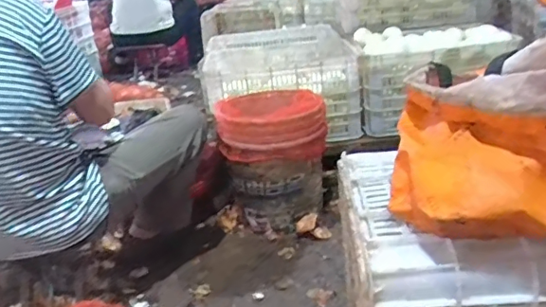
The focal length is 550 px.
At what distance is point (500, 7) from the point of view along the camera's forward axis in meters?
2.63

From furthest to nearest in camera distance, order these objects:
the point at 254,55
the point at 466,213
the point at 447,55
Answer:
1. the point at 254,55
2. the point at 447,55
3. the point at 466,213

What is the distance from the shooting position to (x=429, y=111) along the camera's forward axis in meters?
0.66

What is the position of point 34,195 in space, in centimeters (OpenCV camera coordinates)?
(-46.6, 8.2, 107.2)

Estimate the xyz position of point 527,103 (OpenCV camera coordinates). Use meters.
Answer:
(0.235, -0.046, 0.506)

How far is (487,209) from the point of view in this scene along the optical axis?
1.737 ft

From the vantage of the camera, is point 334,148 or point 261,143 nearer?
point 261,143

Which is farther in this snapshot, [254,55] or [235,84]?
[254,55]

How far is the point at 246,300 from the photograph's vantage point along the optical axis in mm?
1351

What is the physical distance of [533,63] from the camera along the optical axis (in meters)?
0.72

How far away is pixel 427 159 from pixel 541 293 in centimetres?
17.7

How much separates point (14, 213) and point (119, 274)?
492mm

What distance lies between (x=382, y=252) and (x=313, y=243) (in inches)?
39.54

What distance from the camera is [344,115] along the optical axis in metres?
1.88

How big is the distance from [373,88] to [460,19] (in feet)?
1.48

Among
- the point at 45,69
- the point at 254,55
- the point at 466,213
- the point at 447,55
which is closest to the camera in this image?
the point at 466,213

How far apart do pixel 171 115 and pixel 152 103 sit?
63.7 cm

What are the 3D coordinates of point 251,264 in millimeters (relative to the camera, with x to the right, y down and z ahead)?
(-62, 326, 1603)

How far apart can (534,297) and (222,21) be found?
2513mm

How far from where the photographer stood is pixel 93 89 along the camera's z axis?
1.22 m

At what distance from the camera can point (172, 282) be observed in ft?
4.60

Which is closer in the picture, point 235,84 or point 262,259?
point 262,259

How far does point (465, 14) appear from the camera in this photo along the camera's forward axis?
6.822ft
